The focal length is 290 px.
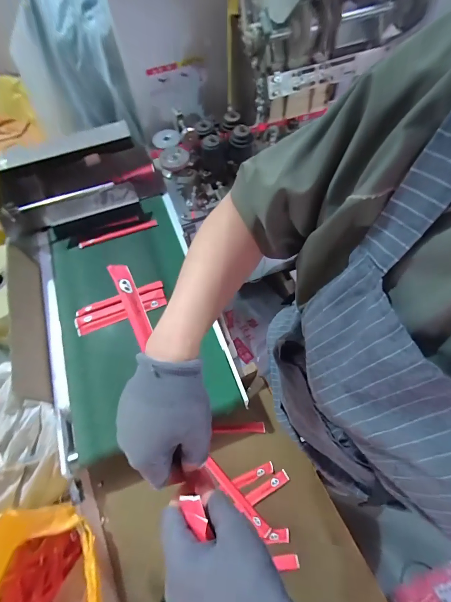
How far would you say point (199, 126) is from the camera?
33.74 inches

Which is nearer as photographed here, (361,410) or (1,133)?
(361,410)

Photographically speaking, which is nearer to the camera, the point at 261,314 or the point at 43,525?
the point at 43,525

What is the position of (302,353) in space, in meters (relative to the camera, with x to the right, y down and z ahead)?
(0.112, 0.077, 0.419)

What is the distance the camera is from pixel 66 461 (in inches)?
23.55

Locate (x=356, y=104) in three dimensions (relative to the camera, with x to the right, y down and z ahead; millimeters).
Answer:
(84, -126, 189)

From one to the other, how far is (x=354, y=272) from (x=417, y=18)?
36.95 inches

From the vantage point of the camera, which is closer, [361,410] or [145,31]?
[361,410]

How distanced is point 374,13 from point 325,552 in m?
1.30

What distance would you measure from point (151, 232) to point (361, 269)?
2.493 feet

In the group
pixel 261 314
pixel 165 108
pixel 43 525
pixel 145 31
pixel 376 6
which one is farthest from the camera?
pixel 261 314

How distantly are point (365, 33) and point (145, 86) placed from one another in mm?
728

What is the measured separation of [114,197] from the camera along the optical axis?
848 mm

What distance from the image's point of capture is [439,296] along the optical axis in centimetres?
18.3

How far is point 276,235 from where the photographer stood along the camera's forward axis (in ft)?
0.93

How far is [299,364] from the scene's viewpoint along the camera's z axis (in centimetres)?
41.8

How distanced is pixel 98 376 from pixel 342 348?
1.952 ft

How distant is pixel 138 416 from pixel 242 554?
0.420 ft

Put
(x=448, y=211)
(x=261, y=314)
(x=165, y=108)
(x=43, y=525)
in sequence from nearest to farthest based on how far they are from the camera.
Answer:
(x=448, y=211)
(x=43, y=525)
(x=165, y=108)
(x=261, y=314)

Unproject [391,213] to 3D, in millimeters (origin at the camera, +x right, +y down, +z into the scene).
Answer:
(108, -57, 190)

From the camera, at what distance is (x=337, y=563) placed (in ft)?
2.02

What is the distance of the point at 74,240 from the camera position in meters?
0.83

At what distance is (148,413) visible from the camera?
0.22 metres
